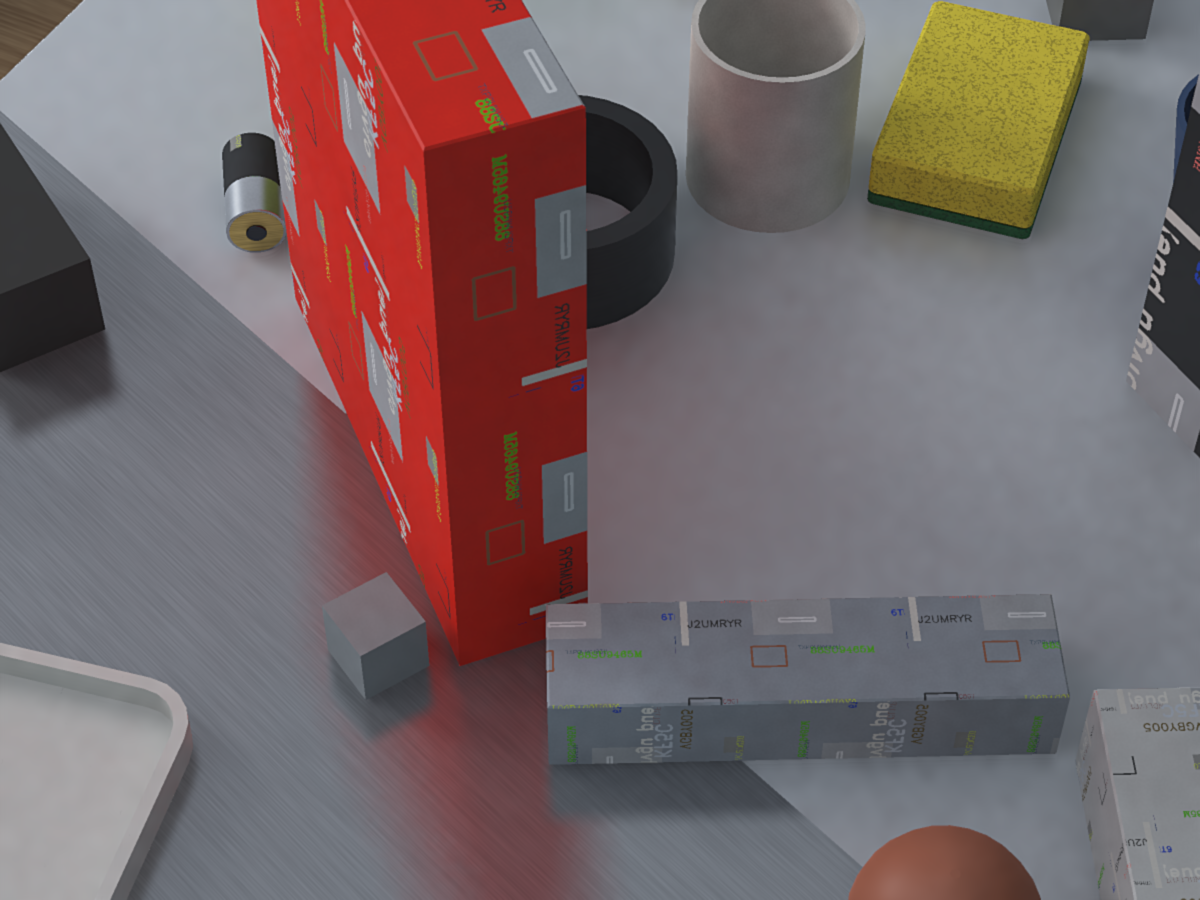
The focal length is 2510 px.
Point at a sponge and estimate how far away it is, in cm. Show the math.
Position in the image: (978, 119)
Opposite edges: (897, 91), (1059, 145)
Apparent size = √((1059 − 897)² + (145 − 91)²) = 171 px
Real size ≈ 7.6 cm
Distance = focal length × real size ÷ apparent size = 2510 × 7.6 ÷ 171 = 111.6 cm
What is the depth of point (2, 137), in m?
1.082
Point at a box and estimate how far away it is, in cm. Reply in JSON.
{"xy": [447, 285], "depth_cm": 79.8}
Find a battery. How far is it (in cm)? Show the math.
Position in the image: (252, 193)
Opposite edges: (249, 133), (257, 252)
Apparent size = √((257 − 249)² + (252 − 133)²) = 119 px
Real size ≈ 5.5 cm
Distance = focal length × real size ÷ apparent size = 2510 × 5.5 ÷ 119 = 116.0 cm
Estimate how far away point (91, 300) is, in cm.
105.1
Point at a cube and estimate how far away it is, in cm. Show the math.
Position in the image: (376, 635)
Opposite edges: (352, 590), (401, 680)
Apparent size = √((401 − 352)² + (680 − 590)²) = 102 px
Real size ≈ 3.9 cm
Distance = focal length × real size ÷ apparent size = 2510 × 3.9 ÷ 102 = 96.0 cm
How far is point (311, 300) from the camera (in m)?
1.037
